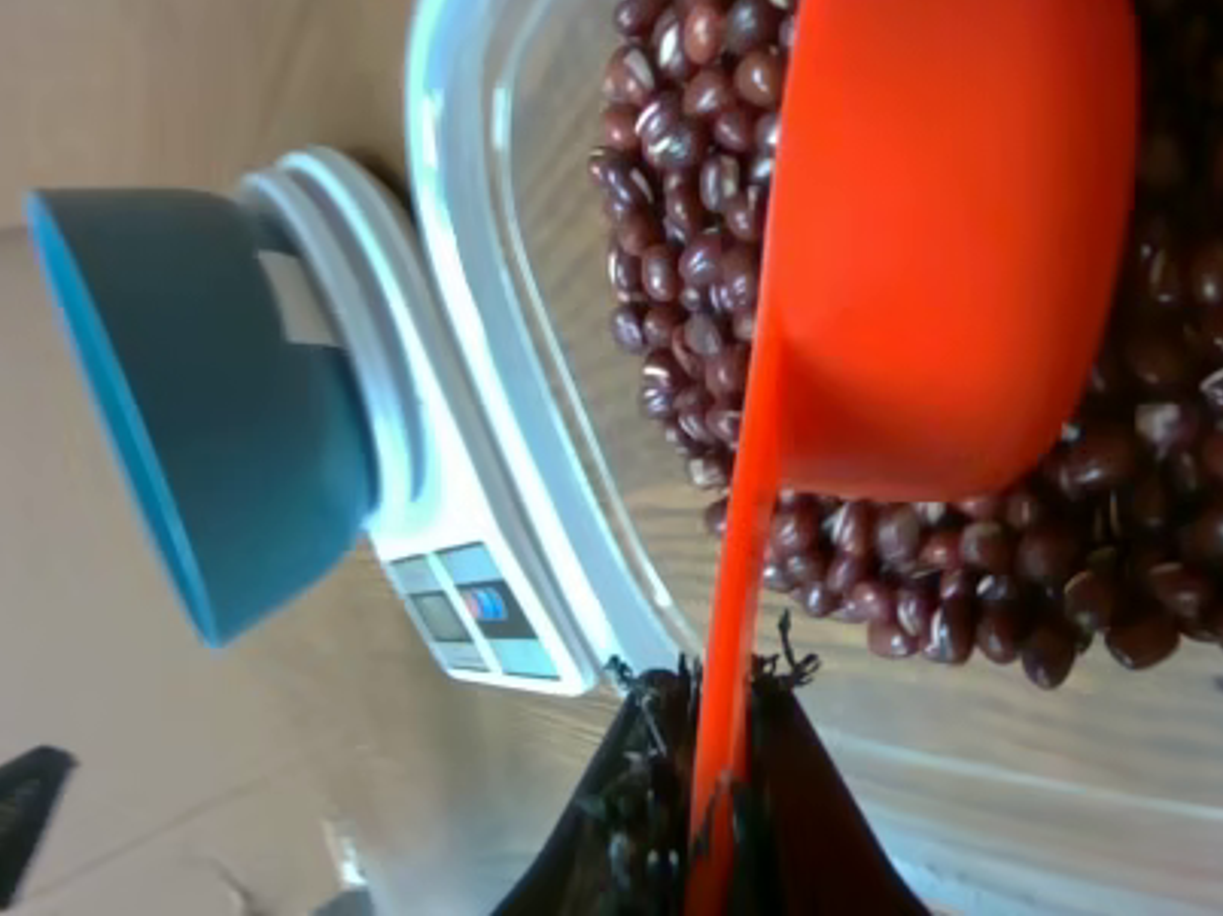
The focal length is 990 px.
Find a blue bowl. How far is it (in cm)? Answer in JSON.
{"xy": [208, 351], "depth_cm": 28.5}
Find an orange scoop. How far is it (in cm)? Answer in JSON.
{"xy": [959, 114], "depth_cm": 8.8}
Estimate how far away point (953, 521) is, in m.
0.117
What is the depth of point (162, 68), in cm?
58.8
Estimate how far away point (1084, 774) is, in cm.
18.0
